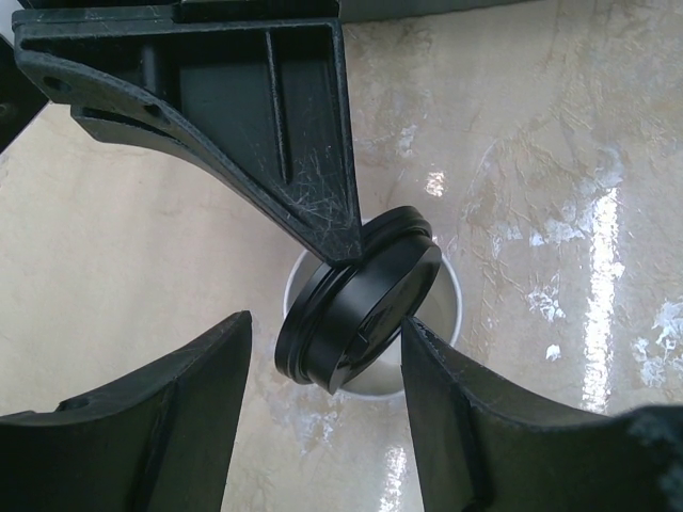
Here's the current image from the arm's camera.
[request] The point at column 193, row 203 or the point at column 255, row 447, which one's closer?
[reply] point at column 255, row 447
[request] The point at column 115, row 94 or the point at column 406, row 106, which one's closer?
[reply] point at column 115, row 94
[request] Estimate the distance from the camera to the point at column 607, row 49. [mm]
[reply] 309
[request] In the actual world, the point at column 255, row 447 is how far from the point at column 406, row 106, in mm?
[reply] 297
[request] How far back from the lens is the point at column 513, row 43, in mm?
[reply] 331
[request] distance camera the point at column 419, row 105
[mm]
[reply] 342
